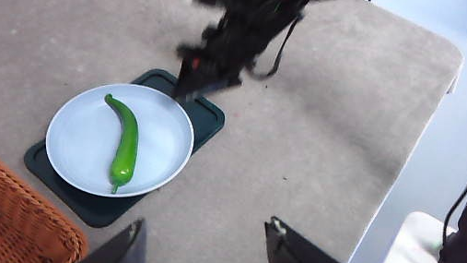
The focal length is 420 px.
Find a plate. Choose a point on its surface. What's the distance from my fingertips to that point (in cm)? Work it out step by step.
Where the fingertips would meet: at (207, 231), depth ≈ 13.3 cm
Plate: at (83, 137), depth ≈ 60.6 cm
Ahead = object depth - fingertip depth = 60.6 - 13.3 = 47.3 cm
Right of the fingertips ≈ -18.0 cm
Down from the fingertips ≈ -4.2 cm
Straight-line distance = √(ahead² + right² + down²) = √(47.3² + (-18.0)² + (-4.2)²) = 50.8 cm
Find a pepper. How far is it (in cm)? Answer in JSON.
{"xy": [123, 162], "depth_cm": 56.2}
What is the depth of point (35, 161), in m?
0.571
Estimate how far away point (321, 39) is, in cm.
81.0
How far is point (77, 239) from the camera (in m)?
0.450
